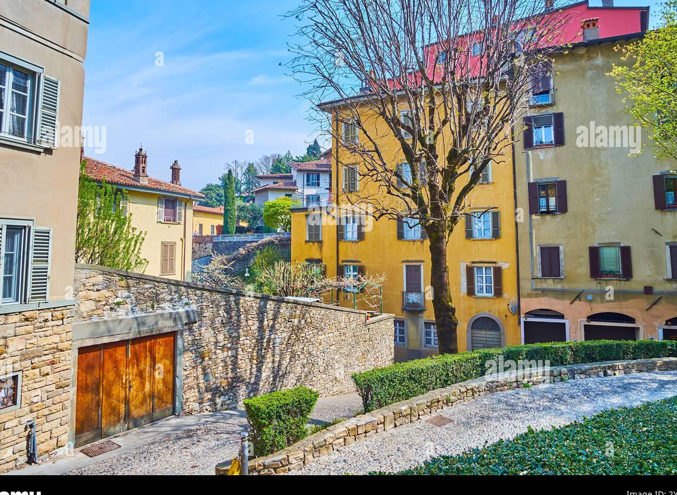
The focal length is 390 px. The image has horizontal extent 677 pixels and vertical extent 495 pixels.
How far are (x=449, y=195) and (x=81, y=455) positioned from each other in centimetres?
1064

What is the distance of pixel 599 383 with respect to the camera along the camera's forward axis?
11.1 meters

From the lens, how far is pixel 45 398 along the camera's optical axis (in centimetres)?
776

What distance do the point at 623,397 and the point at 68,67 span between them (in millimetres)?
15273

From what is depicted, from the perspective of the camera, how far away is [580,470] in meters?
4.39

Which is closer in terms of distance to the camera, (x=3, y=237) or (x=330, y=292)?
(x=3, y=237)

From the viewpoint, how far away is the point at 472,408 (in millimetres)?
9114

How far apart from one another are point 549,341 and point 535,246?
4.71 m

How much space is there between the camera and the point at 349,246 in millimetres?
23466

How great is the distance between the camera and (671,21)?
12266mm

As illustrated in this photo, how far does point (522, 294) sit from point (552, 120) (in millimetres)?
8923

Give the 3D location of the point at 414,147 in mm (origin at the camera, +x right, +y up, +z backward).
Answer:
(2079, 2739, -10518)

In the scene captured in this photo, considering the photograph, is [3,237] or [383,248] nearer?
[3,237]

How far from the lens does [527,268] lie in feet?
63.4

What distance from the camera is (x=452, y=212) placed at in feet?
35.2

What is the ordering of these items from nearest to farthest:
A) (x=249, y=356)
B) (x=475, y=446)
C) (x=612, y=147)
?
(x=475, y=446), (x=249, y=356), (x=612, y=147)

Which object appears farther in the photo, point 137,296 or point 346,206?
point 346,206

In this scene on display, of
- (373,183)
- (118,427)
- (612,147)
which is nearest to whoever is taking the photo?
(118,427)

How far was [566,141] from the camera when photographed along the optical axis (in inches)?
749

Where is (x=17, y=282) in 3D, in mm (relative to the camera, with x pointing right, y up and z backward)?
(-6200, -683, -7516)

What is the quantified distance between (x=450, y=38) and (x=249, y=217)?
38.7 metres

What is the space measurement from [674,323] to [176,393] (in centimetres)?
2033

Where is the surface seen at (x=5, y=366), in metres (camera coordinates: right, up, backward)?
(-6.11, -2.19, -7.15)
